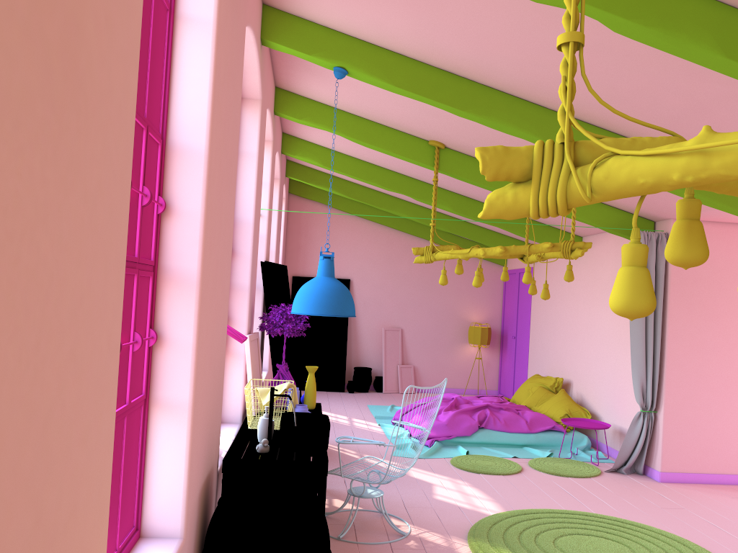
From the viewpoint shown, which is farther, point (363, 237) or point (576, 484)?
point (363, 237)

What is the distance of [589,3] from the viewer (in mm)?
3184

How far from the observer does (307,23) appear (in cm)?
508

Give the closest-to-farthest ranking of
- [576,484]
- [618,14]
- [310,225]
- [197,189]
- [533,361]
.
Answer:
[197,189] < [618,14] < [576,484] < [533,361] < [310,225]

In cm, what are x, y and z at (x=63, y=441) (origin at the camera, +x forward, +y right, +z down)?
(133, -64, 33)

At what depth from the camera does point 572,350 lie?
9571 mm

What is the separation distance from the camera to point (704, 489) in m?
6.89

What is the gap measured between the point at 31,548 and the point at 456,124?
19.0 ft

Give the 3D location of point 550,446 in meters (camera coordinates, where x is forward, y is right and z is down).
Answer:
(8.44, 2.40, 2.15)

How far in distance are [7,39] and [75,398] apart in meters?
0.75

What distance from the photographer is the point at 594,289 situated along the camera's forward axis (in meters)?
8.95

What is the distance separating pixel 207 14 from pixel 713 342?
6513 mm

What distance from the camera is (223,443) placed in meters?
4.74

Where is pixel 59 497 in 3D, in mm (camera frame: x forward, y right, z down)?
(1329, -643, 445)

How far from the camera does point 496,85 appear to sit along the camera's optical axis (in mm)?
5140

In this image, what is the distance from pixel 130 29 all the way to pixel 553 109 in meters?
4.27

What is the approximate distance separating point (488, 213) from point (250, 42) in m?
3.69

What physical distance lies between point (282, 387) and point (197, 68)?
103 inches

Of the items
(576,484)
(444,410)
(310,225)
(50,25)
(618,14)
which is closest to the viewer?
(50,25)

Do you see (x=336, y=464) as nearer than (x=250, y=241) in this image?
No

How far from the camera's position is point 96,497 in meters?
1.58

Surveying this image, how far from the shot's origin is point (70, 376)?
1.35m

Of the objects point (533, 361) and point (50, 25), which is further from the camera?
point (533, 361)
